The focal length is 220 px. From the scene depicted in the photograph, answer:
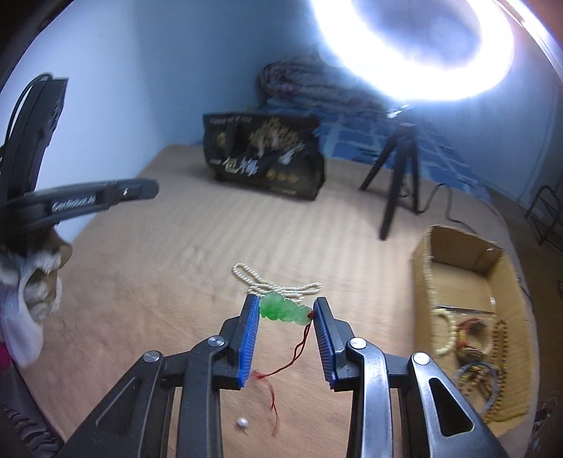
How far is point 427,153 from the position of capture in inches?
23.76

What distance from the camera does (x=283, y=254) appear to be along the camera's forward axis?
291 millimetres

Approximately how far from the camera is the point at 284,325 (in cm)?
22.3

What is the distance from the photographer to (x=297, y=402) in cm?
16.6

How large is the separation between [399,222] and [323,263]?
168 mm

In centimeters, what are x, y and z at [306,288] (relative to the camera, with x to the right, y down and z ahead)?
(2.8, 5.2, 25.4)

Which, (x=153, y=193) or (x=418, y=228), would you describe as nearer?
(x=153, y=193)

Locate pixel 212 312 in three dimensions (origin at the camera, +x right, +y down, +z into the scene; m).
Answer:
(-0.082, 0.079, 0.233)

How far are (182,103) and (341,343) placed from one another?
761 millimetres

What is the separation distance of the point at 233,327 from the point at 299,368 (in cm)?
14.3

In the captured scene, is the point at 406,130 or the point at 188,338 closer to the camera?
the point at 188,338

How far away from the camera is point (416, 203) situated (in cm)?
33.8

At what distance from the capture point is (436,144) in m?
0.707

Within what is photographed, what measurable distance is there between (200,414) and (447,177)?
0.714m

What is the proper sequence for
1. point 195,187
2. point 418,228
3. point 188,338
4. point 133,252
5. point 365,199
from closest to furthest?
point 188,338, point 133,252, point 418,228, point 365,199, point 195,187

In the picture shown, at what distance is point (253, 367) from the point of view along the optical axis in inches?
7.52

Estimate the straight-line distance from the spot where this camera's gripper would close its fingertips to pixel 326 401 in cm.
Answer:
12.5

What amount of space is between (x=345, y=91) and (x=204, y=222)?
91.9cm

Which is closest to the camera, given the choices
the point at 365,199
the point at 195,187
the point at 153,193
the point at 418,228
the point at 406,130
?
the point at 153,193

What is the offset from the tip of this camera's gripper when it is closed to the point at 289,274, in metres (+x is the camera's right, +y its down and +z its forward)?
(0.007, 0.001, 0.139)

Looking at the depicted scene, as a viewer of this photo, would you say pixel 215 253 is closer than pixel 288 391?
No

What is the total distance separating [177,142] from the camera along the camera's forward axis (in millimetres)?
588

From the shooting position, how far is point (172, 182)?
43.6 cm

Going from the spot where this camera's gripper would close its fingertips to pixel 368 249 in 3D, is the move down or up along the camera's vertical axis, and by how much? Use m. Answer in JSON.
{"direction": "up", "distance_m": 0.029}

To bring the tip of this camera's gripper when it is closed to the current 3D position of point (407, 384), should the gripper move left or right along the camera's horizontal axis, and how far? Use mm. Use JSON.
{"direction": "right", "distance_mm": 42}

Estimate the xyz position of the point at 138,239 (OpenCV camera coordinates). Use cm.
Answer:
(-25.2, -0.9, 31.6)

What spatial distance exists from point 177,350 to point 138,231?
24.2 cm
